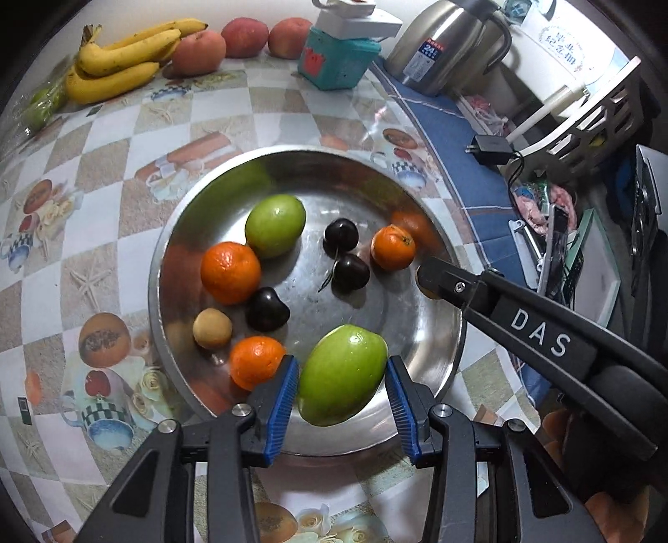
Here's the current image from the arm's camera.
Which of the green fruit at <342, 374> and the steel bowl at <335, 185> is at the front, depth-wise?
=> the green fruit
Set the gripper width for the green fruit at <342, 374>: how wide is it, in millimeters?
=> ~34 mm
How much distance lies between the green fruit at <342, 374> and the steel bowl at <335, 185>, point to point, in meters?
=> ~0.169 m
